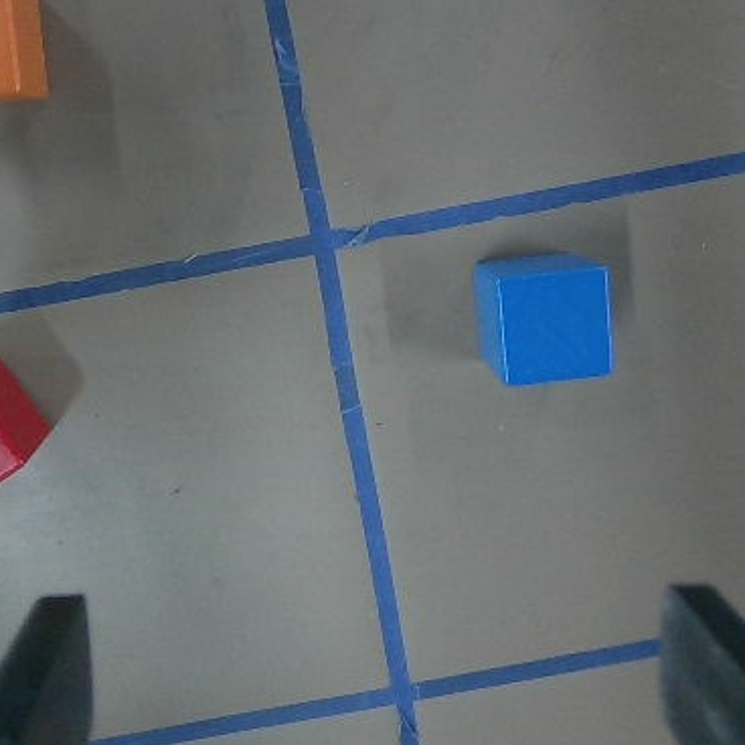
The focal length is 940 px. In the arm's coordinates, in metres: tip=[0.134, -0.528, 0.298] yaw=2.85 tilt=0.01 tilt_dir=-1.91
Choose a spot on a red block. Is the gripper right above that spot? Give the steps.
Red block: pixel (9, 424)
Where the gripper would land: (326, 342)
Error right in the picture ≈ -0.145 m
Error up in the picture ≈ -0.030 m
Picture right, in the arm's axes = (cos(yaw), sin(yaw)) = (cos(2.85), sin(2.85)) = (-0.958, 0.287)
Picture up, in the arm's axes = (-sin(yaw), cos(yaw)) = (-0.287, -0.958)
Move = error right · picture right + error up · picture up = -0.145 · (-0.958, 0.287) + (-0.030) · (-0.287, -0.958) = (0.148, -0.013) m
Target = tip + move = (0.134, -0.528) + (0.148, -0.013) = (0.282, -0.541) m
Distance to move = √(0.148² + (-0.013)²) = 0.149 m
Lined up (within 0.02 m)? 0.149 ≥ 0.02, so no
